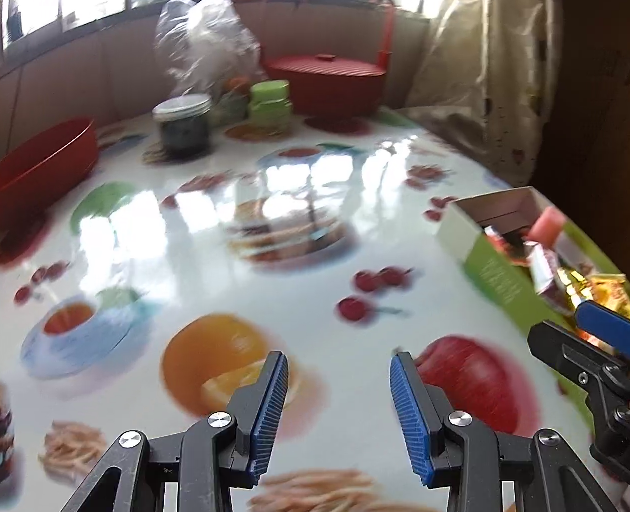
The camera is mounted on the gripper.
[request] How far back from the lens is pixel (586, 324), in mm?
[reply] 126 mm or so.
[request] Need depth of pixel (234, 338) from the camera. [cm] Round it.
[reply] Pixel (234, 338) sits about 17 cm away.
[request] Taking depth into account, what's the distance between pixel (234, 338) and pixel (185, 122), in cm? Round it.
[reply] Just about 28 cm.
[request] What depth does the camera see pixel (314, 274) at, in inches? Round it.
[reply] 8 in from the camera.
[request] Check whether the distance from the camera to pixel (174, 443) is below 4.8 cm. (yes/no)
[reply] No
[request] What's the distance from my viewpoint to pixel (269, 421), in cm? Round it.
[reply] 8 cm.
